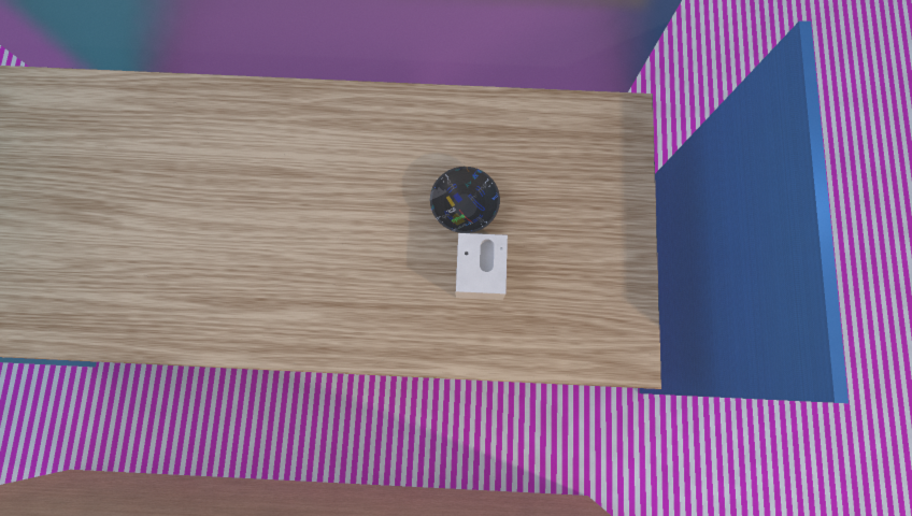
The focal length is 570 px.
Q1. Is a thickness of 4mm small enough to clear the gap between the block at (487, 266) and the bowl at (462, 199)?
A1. Yes

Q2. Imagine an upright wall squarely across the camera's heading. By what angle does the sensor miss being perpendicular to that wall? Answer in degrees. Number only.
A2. 13

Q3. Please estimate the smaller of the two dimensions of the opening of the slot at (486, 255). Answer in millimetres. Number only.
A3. 26

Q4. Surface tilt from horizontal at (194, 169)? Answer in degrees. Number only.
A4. 0

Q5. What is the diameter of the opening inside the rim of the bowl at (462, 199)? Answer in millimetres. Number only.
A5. 126

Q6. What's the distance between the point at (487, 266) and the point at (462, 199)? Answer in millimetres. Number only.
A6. 160

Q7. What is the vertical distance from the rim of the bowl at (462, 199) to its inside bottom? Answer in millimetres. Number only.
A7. 40

